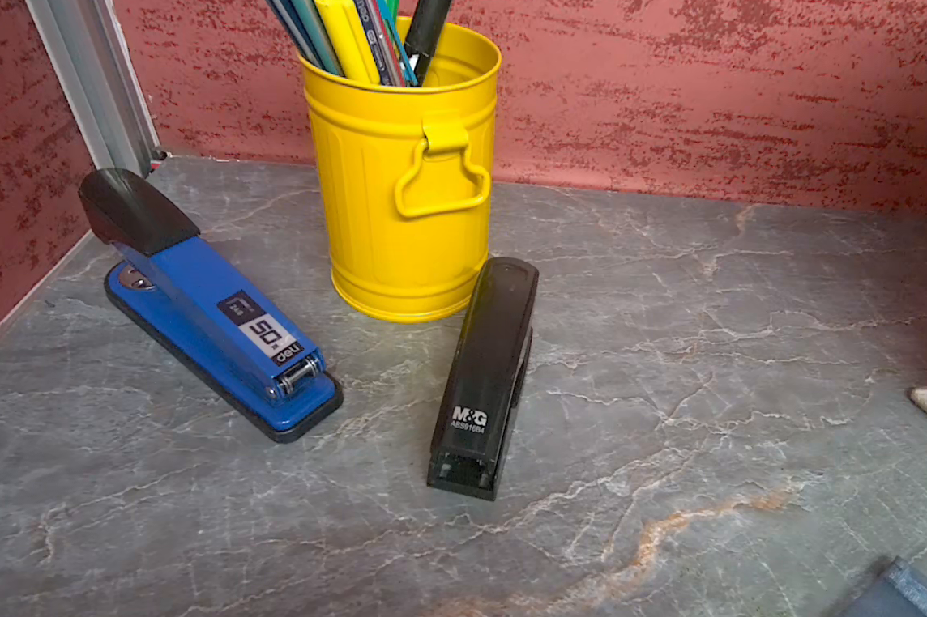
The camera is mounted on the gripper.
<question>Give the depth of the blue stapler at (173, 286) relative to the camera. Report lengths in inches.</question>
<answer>Depth: 9.1 in.</answer>
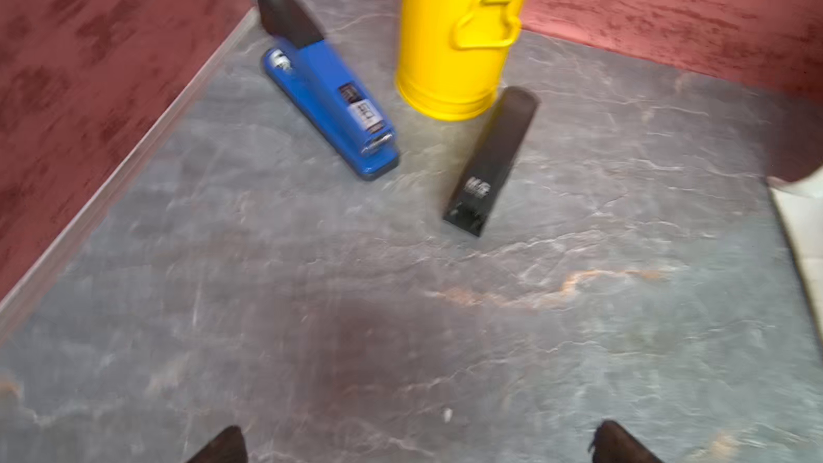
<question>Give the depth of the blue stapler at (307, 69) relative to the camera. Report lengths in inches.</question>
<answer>Depth: 9.6 in.</answer>
